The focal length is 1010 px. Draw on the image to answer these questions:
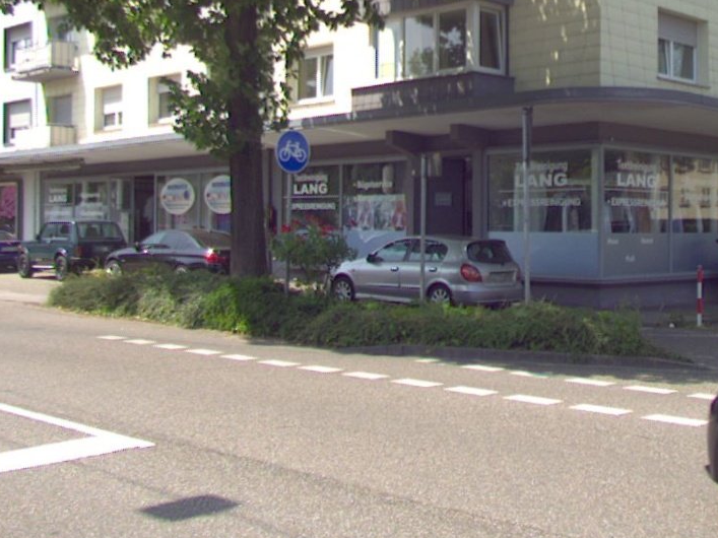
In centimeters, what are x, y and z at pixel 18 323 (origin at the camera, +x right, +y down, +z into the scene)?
(-556, 85, 1762)

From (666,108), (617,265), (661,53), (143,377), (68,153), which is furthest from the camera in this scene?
(68,153)

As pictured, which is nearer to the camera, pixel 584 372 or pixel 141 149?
pixel 584 372

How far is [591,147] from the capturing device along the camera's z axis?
63.0ft

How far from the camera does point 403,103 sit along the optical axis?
21437mm

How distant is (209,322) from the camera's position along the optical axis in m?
14.8

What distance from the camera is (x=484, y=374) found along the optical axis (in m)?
11.5

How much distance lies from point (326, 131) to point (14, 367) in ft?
37.4

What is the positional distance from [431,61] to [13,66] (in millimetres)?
23080

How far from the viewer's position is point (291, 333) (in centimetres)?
1355

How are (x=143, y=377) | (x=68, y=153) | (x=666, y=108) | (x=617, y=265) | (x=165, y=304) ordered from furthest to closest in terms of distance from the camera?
(x=68, y=153), (x=617, y=265), (x=666, y=108), (x=165, y=304), (x=143, y=377)

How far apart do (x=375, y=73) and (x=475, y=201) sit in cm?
377

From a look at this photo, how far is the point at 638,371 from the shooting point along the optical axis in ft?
37.5

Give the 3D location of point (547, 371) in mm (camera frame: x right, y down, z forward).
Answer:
(2217, 1154, 11737)

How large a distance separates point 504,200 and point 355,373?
391 inches

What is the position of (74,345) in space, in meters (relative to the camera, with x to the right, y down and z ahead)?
(-3.86, 1.00, 14.62)

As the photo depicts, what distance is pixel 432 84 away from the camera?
2106 centimetres

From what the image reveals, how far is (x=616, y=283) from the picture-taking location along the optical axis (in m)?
19.1

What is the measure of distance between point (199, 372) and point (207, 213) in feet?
59.7

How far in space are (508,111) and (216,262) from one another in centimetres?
815

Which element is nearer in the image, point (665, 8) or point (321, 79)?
point (665, 8)

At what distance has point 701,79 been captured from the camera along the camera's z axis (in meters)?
21.5
